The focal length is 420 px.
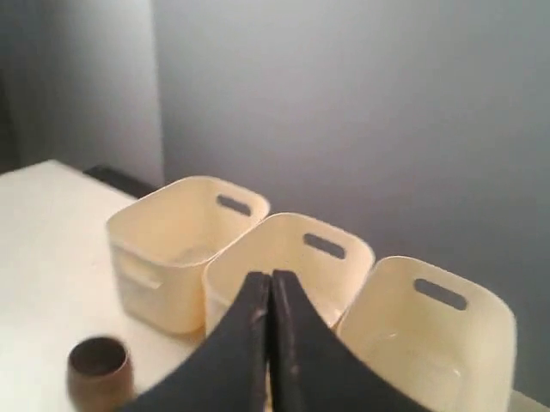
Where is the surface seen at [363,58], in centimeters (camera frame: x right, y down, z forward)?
(15.4, -22.4, 73.6)

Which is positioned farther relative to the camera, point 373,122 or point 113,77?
point 113,77

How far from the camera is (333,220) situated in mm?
894

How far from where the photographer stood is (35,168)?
3.309ft

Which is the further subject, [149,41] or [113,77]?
[113,77]

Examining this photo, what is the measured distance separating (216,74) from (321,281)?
0.51 meters

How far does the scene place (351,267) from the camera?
67.4cm

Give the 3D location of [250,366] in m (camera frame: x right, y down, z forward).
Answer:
(-0.004, 0.030, 0.072)

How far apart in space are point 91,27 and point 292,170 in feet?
2.20

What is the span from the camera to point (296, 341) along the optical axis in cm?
8.1

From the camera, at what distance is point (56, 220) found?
832 millimetres

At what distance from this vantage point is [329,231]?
0.67 m

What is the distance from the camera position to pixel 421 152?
28.92 inches

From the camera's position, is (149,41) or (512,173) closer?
(512,173)

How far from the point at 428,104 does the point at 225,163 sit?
1.618 feet

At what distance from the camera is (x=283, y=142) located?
89.4 cm

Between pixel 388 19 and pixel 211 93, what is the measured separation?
0.42 meters

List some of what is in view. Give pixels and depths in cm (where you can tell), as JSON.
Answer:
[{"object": "wooden cup", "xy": [100, 372]}, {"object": "bins", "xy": [284, 258], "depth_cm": 70.6}]
